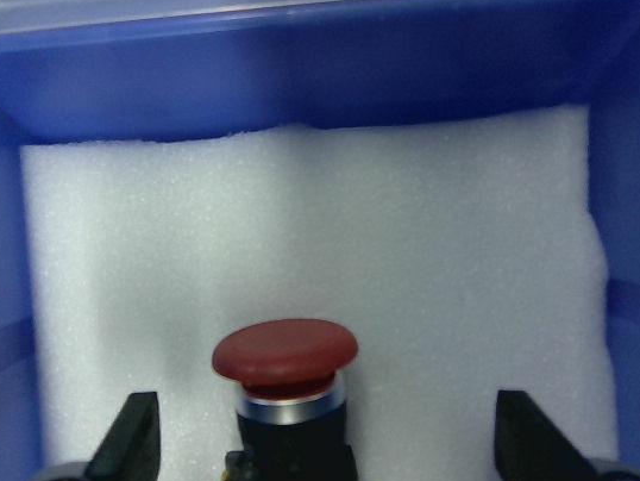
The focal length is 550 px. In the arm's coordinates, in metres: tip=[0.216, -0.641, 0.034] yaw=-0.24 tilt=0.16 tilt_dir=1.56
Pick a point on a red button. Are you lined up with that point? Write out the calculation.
Red button: at (282, 357)
Going straight down, the gripper lands at: (332, 402)
Gap right in the image ~ -0.013 m
Gap up in the image ~ 0.019 m
Image right, in the arm's axes = (cos(yaw), sin(yaw)) = (cos(-0.24), sin(-0.24)) = (0.971, -0.238)
Image up, in the arm's axes = (-sin(yaw), cos(yaw)) = (0.238, 0.971)
Move = gap right * image right + gap up * image up = -0.013 * (0.971, -0.238) + 0.019 * (0.238, 0.971) = (-0.008, 0.022) m
Target = tip + move = (0.216, -0.641) + (-0.008, 0.022) = (0.208, -0.619) m
Distance to move = sqrt((-0.008)**2 + 0.022**2) = 0.023 m
Lined up (within 0.02 m)? 0.023 >= 0.02, so no
